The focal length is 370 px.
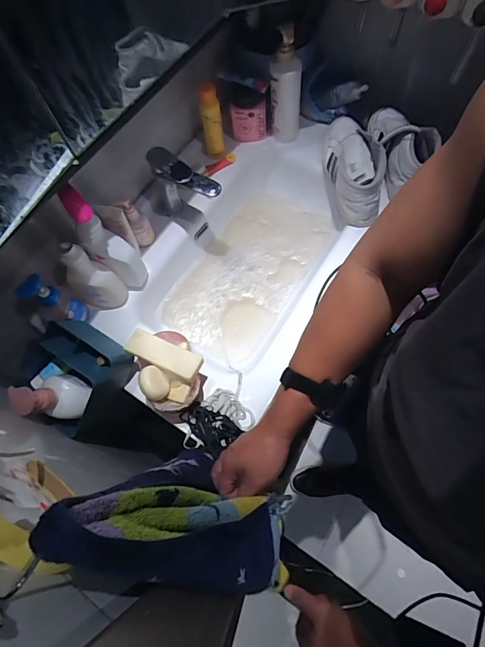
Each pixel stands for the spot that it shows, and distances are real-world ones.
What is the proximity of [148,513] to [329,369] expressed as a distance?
0.256 metres

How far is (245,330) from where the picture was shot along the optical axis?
2.837ft

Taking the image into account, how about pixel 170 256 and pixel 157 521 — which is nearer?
pixel 157 521

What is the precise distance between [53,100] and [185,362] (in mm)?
418

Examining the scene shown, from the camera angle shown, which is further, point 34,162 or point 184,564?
point 34,162

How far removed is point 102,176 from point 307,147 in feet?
1.708

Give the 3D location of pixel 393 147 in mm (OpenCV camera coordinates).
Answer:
(322, -375, 791)

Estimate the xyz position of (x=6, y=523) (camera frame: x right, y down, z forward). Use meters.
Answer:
(-0.148, 0.126, 0.234)

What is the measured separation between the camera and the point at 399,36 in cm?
77.3

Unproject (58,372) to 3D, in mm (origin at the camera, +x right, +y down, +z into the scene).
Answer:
(-357, 95, 720)

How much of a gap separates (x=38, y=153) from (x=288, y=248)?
23.85 inches

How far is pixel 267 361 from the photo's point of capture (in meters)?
0.750

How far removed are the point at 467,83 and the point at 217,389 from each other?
2.549 feet

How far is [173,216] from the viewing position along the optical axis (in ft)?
2.937

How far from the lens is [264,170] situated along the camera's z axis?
971 millimetres

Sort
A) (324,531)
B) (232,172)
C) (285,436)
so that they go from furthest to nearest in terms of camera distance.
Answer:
(324,531) → (232,172) → (285,436)

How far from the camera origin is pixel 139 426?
1426mm

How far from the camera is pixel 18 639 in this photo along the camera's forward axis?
0.621 feet

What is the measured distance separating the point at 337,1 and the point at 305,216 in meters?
0.446

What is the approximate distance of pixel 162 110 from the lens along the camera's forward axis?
851mm

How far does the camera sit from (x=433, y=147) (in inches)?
29.57

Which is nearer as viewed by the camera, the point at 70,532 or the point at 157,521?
the point at 70,532

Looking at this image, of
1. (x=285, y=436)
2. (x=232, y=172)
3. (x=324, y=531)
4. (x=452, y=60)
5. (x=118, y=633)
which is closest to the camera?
(x=118, y=633)
